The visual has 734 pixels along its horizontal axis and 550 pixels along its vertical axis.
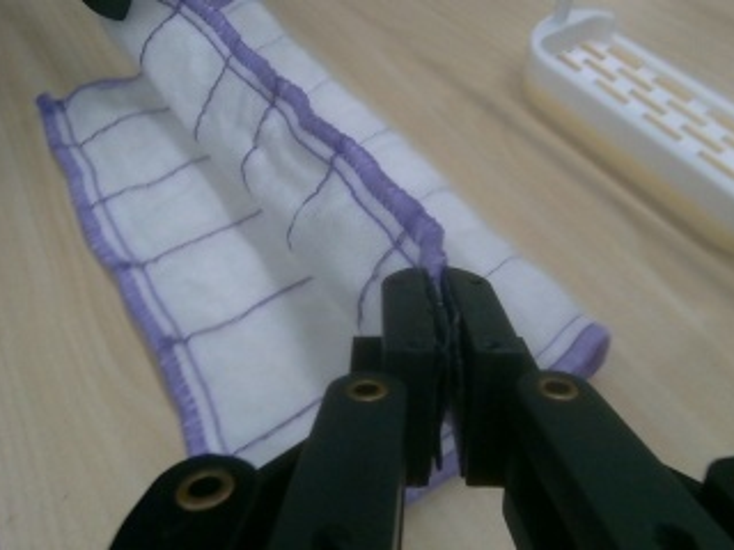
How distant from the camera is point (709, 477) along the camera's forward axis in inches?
2.16

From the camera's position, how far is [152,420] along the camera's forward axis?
0.170 meters

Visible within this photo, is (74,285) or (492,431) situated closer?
(492,431)

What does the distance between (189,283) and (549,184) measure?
162mm

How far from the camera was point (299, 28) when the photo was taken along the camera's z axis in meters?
0.298

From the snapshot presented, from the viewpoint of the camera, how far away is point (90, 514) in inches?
6.10

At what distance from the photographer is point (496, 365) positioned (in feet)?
0.244

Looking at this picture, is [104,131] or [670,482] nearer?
[670,482]

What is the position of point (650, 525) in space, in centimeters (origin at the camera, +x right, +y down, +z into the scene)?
(2.7, 2.4, 4.6)

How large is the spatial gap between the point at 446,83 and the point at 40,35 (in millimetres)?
241

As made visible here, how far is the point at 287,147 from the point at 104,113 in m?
0.120

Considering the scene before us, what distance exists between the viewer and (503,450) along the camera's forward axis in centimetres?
7.5

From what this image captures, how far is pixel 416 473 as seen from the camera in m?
0.076

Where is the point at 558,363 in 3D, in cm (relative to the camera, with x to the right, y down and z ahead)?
(6.5, 3.0, 16.7)

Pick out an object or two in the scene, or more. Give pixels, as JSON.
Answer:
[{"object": "hem", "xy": [416, 234]}]

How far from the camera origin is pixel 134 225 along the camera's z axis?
216 mm

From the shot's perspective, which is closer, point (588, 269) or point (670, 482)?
point (670, 482)

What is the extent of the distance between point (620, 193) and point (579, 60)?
8.5cm
